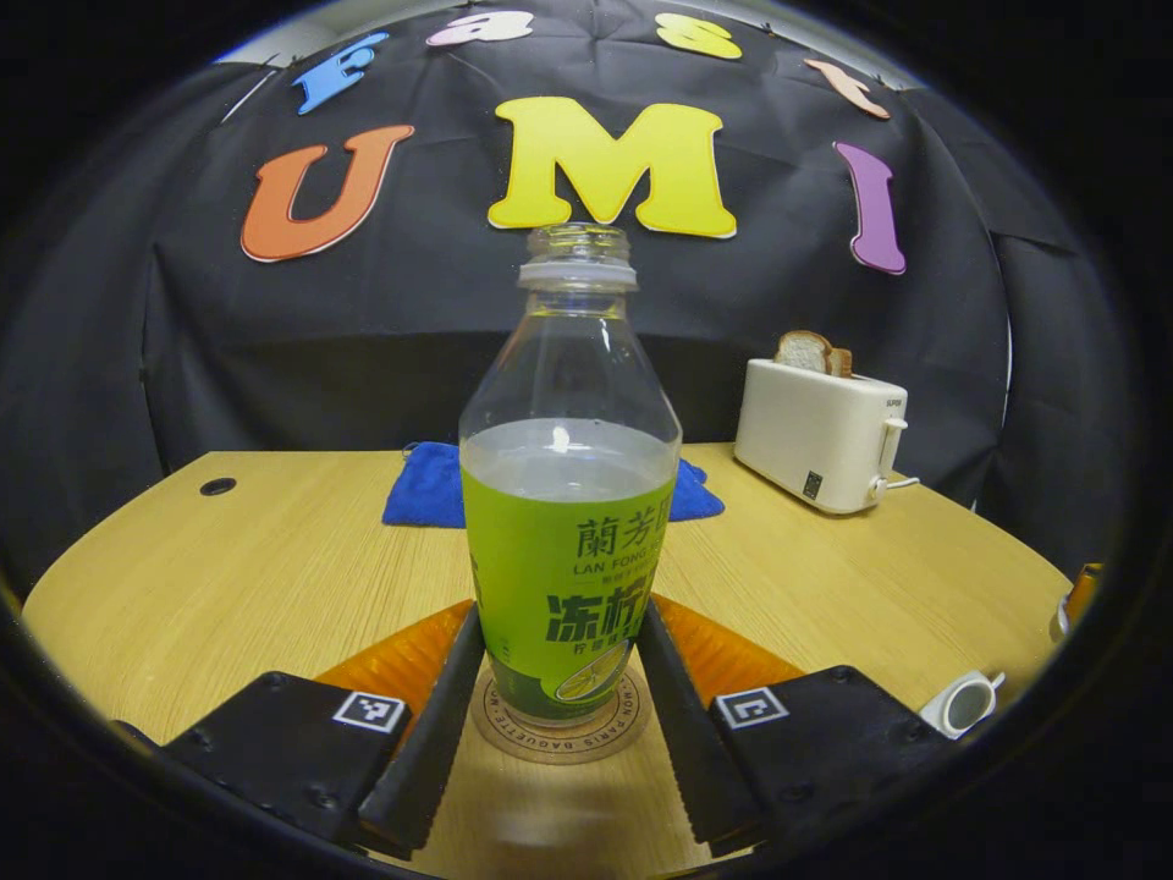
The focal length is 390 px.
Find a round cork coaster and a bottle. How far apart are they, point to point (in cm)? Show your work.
Round cork coaster: pixel (590, 741), depth ≈ 12.1 cm
Bottle: pixel (570, 429), depth ≈ 8.4 cm
Gap in the image plane ≈ 14.7 cm
Depth gap = 12.1 - 8.4 = 3.7 cm
Straight-line distance = √(gap in the image plane² + depth gap²) = √(14.7² + 3.7²) = 15.2 cm
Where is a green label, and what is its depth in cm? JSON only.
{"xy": [563, 554], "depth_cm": 8.6}
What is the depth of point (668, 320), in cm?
43.6
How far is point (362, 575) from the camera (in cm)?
23.8
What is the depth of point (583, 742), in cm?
12.1
